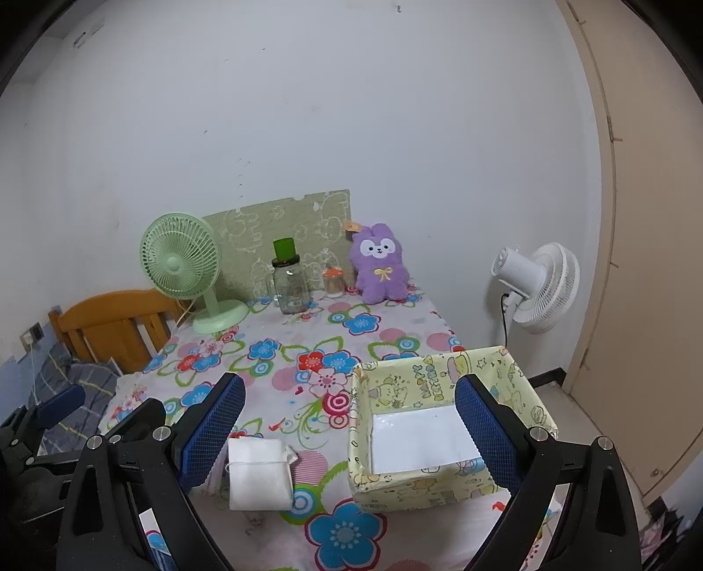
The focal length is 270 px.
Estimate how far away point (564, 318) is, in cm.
92.5
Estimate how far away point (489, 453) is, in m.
0.074
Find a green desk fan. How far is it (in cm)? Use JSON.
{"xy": [179, 252], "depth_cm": 50.5}
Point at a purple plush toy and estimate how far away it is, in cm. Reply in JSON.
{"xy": [377, 252], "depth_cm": 67.5}
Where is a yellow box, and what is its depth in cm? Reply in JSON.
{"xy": [413, 383], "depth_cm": 31.7}
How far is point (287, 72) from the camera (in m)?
0.535
